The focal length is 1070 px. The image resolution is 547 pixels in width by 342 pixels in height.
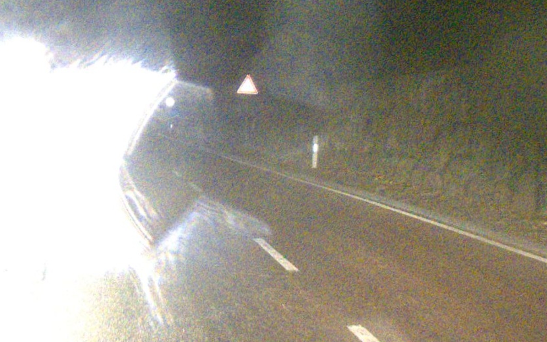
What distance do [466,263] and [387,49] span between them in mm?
28913

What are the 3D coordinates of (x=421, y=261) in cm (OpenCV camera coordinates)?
(164, 96, 1215)

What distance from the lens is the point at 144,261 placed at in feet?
37.3

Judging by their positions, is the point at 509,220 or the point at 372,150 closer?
the point at 509,220

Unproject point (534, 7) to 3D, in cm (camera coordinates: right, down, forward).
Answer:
(657, -393, 2732)

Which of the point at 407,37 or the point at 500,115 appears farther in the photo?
the point at 407,37

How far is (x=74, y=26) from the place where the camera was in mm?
24979

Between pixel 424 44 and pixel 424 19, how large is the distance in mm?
948

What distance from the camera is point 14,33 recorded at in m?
24.6

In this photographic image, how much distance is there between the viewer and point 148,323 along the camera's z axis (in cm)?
818

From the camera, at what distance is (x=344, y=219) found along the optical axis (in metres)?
17.4

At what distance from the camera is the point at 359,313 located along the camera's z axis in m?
8.93

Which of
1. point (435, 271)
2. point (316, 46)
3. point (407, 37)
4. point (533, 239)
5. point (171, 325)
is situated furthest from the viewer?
point (316, 46)

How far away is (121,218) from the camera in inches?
649

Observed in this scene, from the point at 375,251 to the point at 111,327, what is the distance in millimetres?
5503

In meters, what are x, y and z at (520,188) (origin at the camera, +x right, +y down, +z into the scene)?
(3.85, 0.25, 17.13)

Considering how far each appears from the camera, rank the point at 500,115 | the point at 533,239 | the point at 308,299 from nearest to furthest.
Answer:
the point at 308,299
the point at 533,239
the point at 500,115

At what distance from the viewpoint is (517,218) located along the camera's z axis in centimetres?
1584

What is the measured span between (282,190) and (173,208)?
2536 centimetres

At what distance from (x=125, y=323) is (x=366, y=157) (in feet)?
62.0

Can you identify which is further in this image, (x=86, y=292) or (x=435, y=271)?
(x=435, y=271)

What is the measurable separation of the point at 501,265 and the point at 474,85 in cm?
857

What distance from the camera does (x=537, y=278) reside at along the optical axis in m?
11.2
